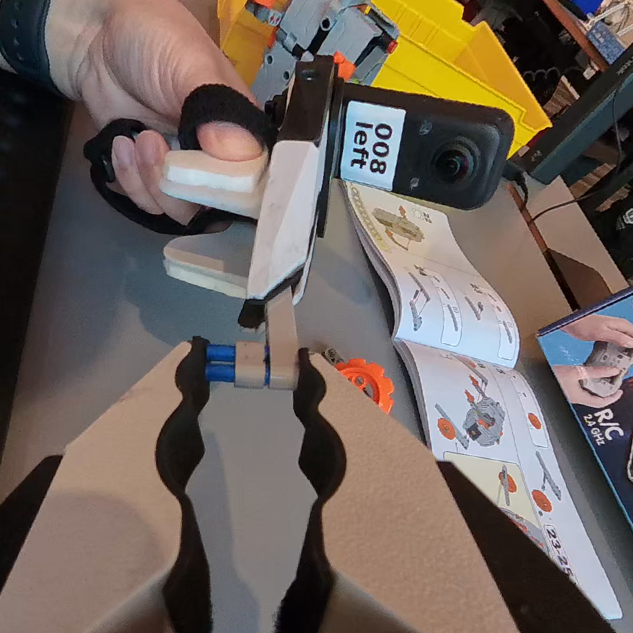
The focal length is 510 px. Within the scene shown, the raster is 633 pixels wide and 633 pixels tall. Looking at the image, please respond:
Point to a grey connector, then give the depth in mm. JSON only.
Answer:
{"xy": [252, 371], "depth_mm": 132}

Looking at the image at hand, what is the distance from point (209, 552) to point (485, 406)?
22.8 centimetres

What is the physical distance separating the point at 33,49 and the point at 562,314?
501 millimetres

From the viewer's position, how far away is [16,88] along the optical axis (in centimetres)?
28.3

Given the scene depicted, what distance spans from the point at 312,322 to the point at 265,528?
0.146 meters

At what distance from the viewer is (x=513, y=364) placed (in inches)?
16.60

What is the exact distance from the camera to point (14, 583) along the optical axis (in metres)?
0.061

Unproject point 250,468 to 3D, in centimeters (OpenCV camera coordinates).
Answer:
(-3.2, 7.6, 23.3)

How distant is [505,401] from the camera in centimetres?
37.3

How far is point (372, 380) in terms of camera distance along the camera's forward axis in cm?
27.4

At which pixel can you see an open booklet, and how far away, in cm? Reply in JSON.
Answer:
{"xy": [455, 315], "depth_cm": 39.3}

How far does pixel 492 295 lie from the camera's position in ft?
1.465

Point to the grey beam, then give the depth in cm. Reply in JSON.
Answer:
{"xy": [282, 332], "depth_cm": 14.4}

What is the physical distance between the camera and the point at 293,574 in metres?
0.210

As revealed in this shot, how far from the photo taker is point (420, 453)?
0.094 metres

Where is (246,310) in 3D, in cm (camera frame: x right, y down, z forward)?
(-2.3, 0.0, 15.9)

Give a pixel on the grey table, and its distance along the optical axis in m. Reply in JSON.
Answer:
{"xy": [117, 315], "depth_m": 0.249}
